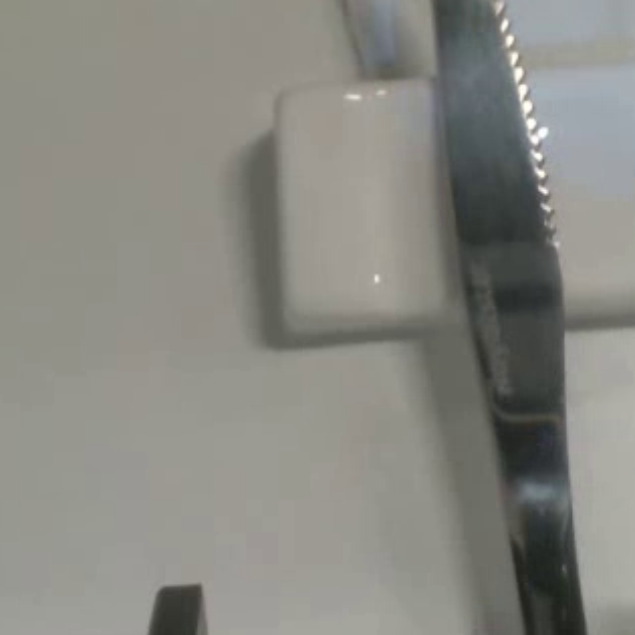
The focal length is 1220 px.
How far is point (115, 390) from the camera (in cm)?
24.2
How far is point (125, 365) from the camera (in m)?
0.242
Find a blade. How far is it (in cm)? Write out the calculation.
Pixel: (494, 136)
Edges: (480, 361), (564, 351)
Span in pixels = √((564 − 480)² + (361 − 351)²) = 85 px
Actual span ≈ 1.5 cm
Depth = focal length × actual span / span in pixels = 1220 × 1.5 / 85 = 21.5 cm
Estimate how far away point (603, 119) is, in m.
0.220
